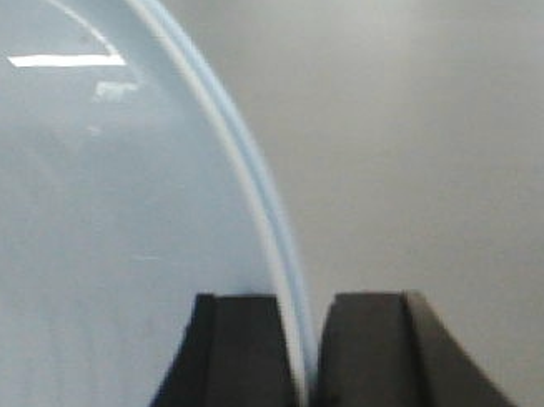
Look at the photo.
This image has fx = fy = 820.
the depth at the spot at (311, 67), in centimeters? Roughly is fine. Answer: 247 cm.
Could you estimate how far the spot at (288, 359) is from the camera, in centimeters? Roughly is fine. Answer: 10 cm.
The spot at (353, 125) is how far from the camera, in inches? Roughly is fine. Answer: 85 in.
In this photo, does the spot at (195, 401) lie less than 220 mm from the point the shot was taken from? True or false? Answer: True.
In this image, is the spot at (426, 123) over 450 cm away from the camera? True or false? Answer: False.
